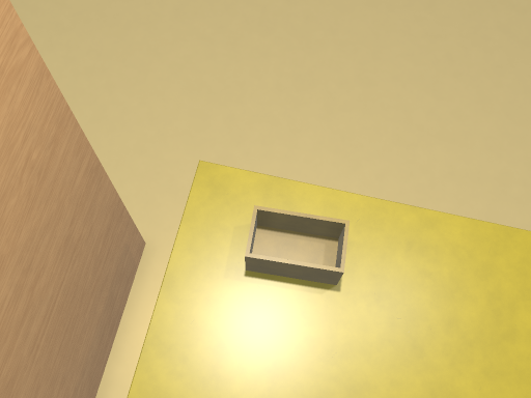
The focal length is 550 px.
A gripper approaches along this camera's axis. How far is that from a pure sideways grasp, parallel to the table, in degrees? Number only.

67

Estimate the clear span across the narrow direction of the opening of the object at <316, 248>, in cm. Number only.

8.8

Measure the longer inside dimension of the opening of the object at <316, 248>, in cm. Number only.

16.8

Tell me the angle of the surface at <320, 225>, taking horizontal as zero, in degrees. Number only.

90

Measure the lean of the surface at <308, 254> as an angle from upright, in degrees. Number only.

90

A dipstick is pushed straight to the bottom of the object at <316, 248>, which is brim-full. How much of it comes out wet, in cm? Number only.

8.7

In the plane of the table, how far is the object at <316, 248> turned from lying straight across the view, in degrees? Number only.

9

